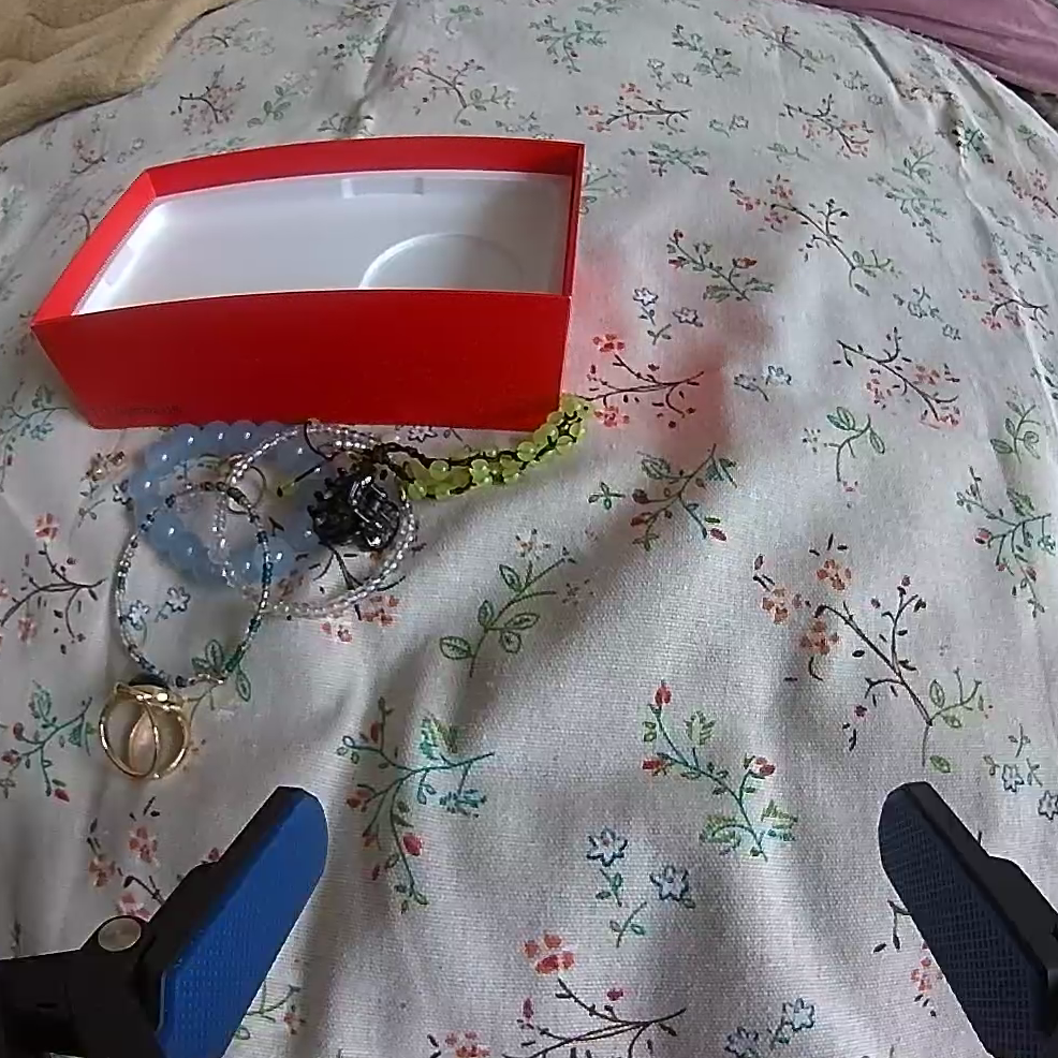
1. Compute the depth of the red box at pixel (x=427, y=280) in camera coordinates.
The range from the camera to the red box at pixel (x=427, y=280) is 187 mm.
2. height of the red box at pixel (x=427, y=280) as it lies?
As it sits, the red box at pixel (x=427, y=280) is 57 mm tall.
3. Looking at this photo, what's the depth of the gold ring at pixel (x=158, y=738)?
From the lens, the gold ring at pixel (x=158, y=738) is about 152 mm away.
